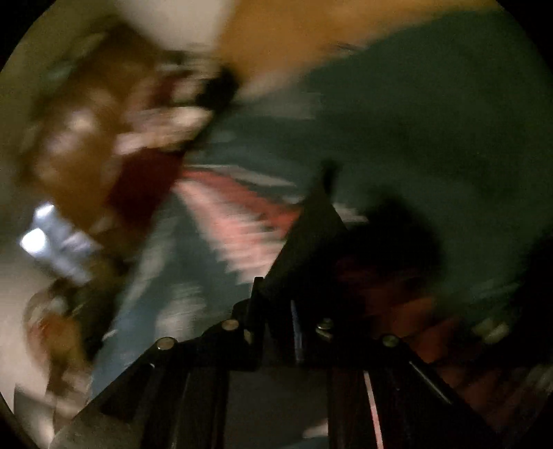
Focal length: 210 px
Say the depth of the point at x=193, y=297. Tell me briefly.
About 31.9 centimeters.
Based on this photo, what's the distance between the point at x=193, y=297 and the point at x=269, y=248? Tell me briefly.
Roughly 17.3 centimeters in a straight line.
By what amount is the point at x=226, y=272 deeper than the point at x=269, y=248? Tell me briefly.
Roughly 4.2 centimeters farther from the camera.
Guess how far the point at x=448, y=205 is from the lens. Tell me briefly.
11.4 centimeters or so.
Need the closer of the point at x=198, y=96 and the point at x=146, y=256 to the camera. Answer in a sentence.
That would be the point at x=146, y=256.
